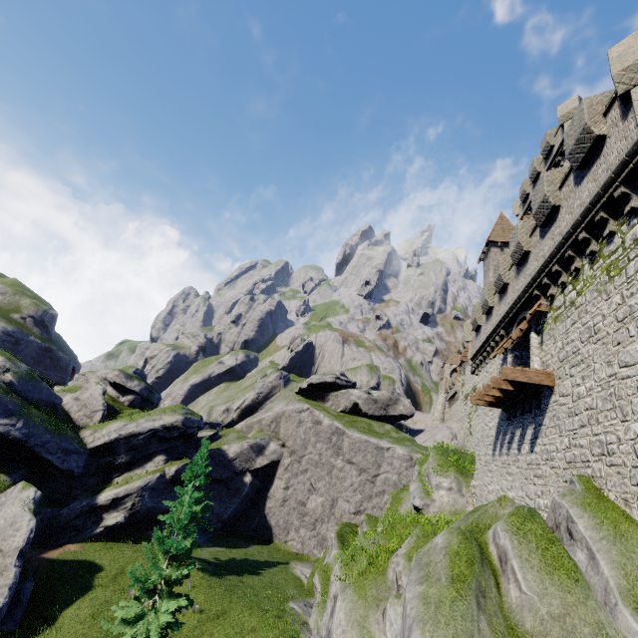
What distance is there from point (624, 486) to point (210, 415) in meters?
53.7

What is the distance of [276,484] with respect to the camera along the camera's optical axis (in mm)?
44719

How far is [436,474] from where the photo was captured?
81.9ft

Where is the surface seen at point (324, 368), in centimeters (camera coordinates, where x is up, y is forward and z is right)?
(-1172, 7575, 130)

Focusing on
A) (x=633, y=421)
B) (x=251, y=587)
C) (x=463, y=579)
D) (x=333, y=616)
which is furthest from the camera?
(x=251, y=587)

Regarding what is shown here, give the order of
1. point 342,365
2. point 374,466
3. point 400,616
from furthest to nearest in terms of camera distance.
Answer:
1. point 342,365
2. point 374,466
3. point 400,616

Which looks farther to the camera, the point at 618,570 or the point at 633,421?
the point at 633,421

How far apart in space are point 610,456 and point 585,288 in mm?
5416

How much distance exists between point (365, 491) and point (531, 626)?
3554 centimetres

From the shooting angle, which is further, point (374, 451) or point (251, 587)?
point (374, 451)

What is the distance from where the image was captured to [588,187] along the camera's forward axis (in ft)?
34.7

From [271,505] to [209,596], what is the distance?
1866cm

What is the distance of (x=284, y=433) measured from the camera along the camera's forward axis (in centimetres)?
4706

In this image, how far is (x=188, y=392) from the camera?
6956 cm

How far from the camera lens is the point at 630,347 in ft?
27.6

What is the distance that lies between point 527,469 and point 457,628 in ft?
34.9

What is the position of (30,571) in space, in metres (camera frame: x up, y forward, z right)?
(-18.20, 22.97, -20.78)

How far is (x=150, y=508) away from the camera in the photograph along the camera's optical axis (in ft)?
107

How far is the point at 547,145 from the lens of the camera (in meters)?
26.0

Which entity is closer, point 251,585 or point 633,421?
point 633,421

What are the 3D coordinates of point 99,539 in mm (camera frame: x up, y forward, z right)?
(-20539, 29672, -20446)

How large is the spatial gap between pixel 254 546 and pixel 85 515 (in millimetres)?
18811

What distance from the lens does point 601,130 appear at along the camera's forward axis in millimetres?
9914
